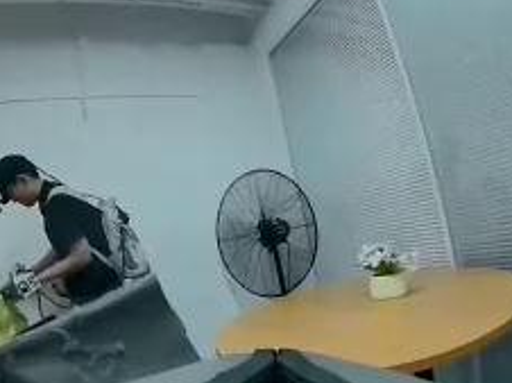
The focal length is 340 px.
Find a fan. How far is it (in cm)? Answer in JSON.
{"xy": [266, 227], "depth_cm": 207.1}
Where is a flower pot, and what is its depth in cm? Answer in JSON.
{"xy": [384, 284], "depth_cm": 106.4}
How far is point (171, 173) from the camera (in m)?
2.219
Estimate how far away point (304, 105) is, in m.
2.204
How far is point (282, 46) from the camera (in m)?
2.342
